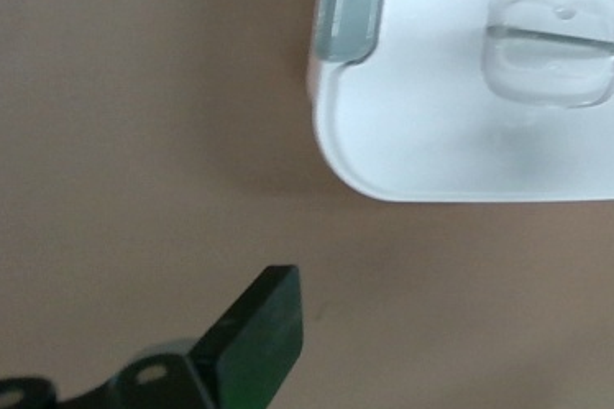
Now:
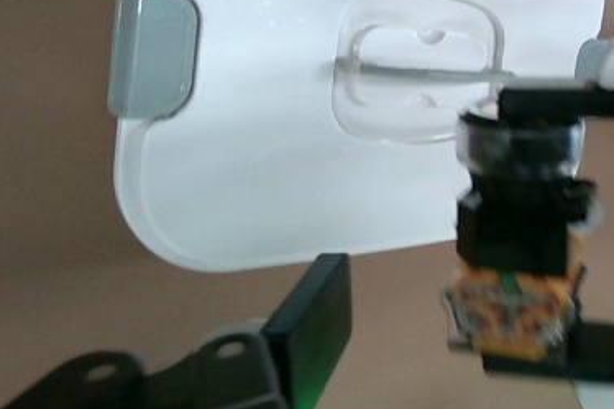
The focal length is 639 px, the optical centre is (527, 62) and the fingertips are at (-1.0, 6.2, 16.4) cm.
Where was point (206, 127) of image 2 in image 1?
[385, 74]
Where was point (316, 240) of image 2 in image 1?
[468, 183]
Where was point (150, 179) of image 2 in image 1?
[343, 116]
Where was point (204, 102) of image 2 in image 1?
[384, 53]
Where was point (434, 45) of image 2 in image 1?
[567, 20]
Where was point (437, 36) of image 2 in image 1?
[569, 13]
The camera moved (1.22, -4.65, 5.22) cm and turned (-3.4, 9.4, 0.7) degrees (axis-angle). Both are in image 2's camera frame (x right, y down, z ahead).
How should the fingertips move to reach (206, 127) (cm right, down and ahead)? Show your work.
Match in image 1: (385, 74)
Lens distortion: small
Without the rotation = (385, 74) rotated by (3.4, -9.4, -0.7) degrees = (270, 38)
Parallax in y = 38 − 127 = -89 px
Pixels from centre = 38 − 62 = -24 px
Depth = (focal length × move down − pixels from centre × move ahead) / parallax = (639 × (-4.65) − (-24) × 5.22) / (-89) = (-2971.35 − (-125.28)) / (-89) = -2846.07 / (-89) = 32.0 cm
Right of the camera ≈ -16.3 cm
Down from the camera ≈ 3.2 cm
From the fingertips = (right, down, depth) − fingertips = (-16.3, 3.2, 32.0) − (-1.0, 6.2, 16.4) = (-15.3, -3.0, 15.6) cm
Between the fingers? no
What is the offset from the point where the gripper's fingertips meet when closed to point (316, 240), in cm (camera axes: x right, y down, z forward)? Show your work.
Match in image 1: (468, 183)
Lens distortion: small
Without the rotation = (468, 183) rotated by (3.4, -9.4, -0.7) degrees = (362, 148)
Parallax in y = 148 − 240 = -92 px
Pixels from centre = 148 − 62 = 86 px
Depth = (focal length × move down − pixels from centre × move ahead) / parallax = (639 × (-4.65) − 86 × 5.22) / (-92) = (-2971.35 − 448.92) / (-92) = -3420.27 / (-92) = 37.2 cm
Right of the camera = (x − centre x) × depth / focal length = (316 − 527) × 37.2 / 639 = -12.3 cm
Down from the camera = (y − centre y) × depth / focal length = (240 − 62) × 37.2 / 639 = 10.4 cm
From the fingertips = (right, down, depth) − fingertips = (-12.3, 10.4, 37.2) − (-1.0, 6.2, 16.4) = (-11.3, 4.2, 20.8) cm
Between the fingers? no
